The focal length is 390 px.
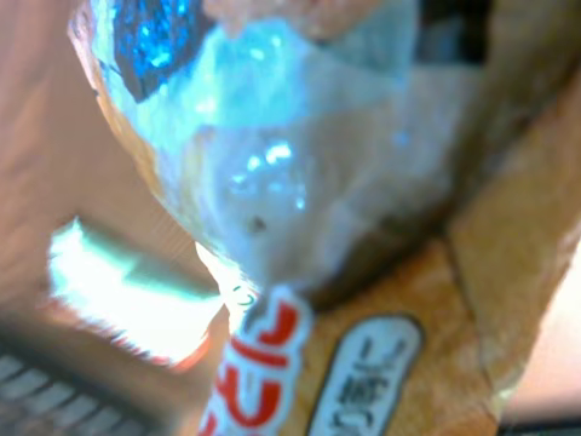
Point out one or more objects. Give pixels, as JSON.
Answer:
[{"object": "snack bag", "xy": [299, 218]}]

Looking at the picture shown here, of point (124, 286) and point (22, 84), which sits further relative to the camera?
point (124, 286)

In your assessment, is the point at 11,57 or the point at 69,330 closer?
the point at 11,57

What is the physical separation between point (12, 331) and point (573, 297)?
64.7 cm

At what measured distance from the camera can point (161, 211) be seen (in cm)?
28.1

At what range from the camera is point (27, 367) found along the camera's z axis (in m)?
0.540

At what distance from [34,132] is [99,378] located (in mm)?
430

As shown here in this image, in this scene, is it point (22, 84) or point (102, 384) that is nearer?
point (22, 84)

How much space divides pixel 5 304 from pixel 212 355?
0.333 meters

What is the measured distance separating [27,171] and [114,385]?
39.1 centimetres

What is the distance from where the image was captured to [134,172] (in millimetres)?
259

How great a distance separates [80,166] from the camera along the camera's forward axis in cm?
27.7

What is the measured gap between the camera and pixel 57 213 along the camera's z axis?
1.102 feet

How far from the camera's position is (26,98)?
24.6cm

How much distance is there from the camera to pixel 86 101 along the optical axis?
22.9 cm

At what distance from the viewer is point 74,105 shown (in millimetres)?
235

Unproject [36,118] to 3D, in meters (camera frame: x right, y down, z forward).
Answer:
(-0.157, -0.062, 0.256)

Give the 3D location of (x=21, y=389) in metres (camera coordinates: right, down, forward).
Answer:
(-0.341, 0.218, 0.524)
